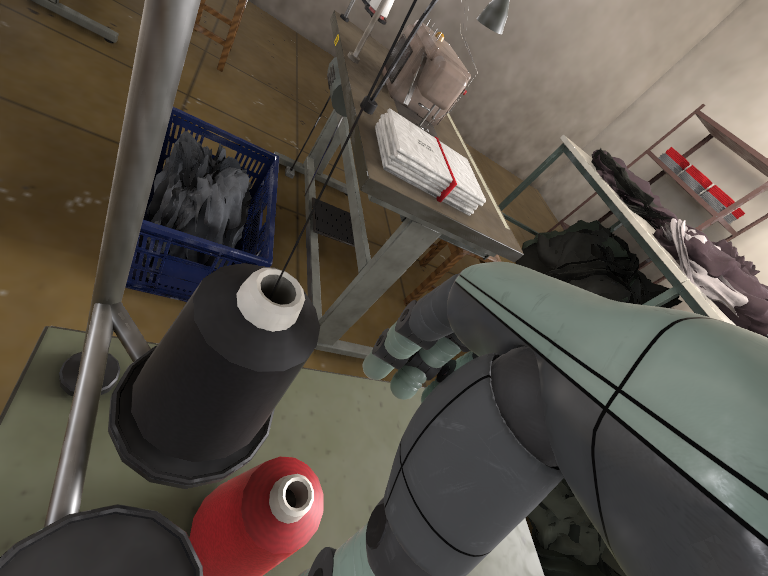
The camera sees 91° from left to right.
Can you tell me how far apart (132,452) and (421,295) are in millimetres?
1716

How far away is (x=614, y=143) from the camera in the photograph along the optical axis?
15.113ft

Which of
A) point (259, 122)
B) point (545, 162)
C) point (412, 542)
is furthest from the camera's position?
point (545, 162)

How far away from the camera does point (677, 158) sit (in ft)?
11.314

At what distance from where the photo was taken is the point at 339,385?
1.495 feet

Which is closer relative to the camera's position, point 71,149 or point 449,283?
point 449,283

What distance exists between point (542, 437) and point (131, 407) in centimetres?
21.6

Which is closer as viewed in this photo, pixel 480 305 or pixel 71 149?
pixel 480 305

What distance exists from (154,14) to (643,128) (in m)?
5.520

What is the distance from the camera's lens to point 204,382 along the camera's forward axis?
15.8 cm

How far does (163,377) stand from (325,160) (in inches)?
79.87

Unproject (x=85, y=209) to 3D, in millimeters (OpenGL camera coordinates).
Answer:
(-982, 258, -1236)

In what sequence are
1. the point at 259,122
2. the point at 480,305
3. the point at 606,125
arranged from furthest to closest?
the point at 606,125
the point at 259,122
the point at 480,305

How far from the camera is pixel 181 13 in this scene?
0.133 metres

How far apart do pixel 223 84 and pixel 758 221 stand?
4.207 metres

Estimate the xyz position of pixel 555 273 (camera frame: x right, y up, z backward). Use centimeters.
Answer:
(124.4, 10.5, -272.5)

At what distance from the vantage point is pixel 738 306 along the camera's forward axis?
1777 mm

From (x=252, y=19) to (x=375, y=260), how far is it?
3.054m

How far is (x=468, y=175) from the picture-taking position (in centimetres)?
104.2

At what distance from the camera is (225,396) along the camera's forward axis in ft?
0.531

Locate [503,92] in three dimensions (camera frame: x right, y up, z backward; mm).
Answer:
(1341, 2194, -4216)

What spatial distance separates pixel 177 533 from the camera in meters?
0.185

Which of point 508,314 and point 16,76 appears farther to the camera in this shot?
point 16,76
